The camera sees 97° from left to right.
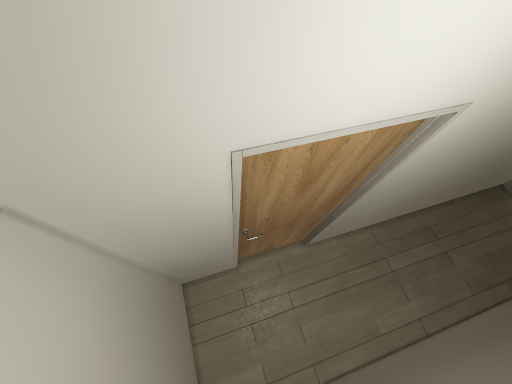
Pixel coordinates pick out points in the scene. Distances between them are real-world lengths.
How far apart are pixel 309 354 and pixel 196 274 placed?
1285mm

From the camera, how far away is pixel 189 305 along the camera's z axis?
221.7cm

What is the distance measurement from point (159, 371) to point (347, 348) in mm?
1760

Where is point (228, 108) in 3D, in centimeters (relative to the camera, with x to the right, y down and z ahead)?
(-5.7, -17.3, 47.3)

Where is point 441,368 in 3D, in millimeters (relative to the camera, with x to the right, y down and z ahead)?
(1353, 1287, 1665)

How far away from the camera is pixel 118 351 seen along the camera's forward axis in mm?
866

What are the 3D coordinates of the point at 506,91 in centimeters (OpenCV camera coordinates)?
(86.3, -34.6, 78.6)

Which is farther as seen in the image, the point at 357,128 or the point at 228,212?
the point at 228,212

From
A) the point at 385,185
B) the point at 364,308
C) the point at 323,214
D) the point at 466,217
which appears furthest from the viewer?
the point at 466,217

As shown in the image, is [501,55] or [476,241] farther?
[476,241]

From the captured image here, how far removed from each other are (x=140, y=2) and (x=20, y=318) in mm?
681

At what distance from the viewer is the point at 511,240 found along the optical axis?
2.814 m

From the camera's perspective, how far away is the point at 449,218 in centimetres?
288.3

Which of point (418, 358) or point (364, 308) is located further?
point (364, 308)

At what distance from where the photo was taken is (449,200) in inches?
118.26

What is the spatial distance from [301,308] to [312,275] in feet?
1.138

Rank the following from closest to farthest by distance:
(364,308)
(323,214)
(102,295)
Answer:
(102,295) < (323,214) < (364,308)

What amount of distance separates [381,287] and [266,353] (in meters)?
1.371

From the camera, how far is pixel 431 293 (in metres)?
2.453

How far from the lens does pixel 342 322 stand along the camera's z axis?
88.92 inches

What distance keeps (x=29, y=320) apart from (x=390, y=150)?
4.517 feet

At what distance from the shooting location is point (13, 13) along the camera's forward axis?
0.256 m

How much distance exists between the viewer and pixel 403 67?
1.723ft
